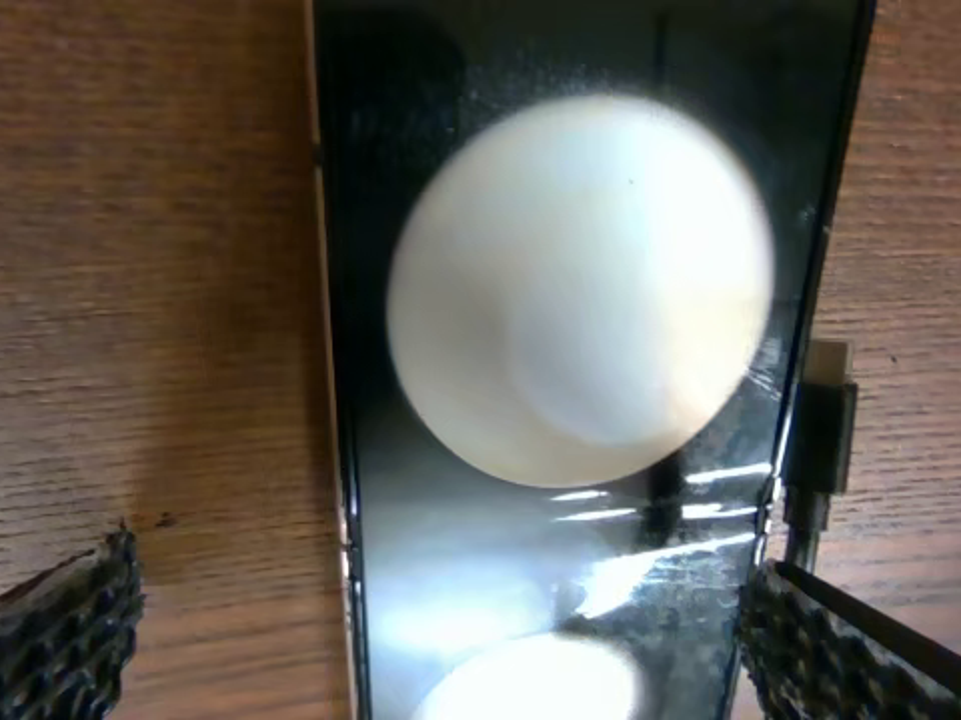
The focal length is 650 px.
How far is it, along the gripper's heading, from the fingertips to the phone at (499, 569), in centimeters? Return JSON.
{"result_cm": 0.9}

